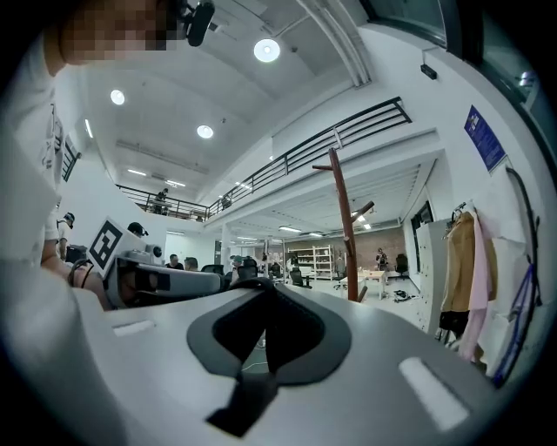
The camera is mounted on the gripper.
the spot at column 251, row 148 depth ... 4.19 m
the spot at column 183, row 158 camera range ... 4.86 m
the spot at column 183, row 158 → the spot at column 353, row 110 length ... 6.48 m
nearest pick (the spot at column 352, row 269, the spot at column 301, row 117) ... the spot at column 352, row 269
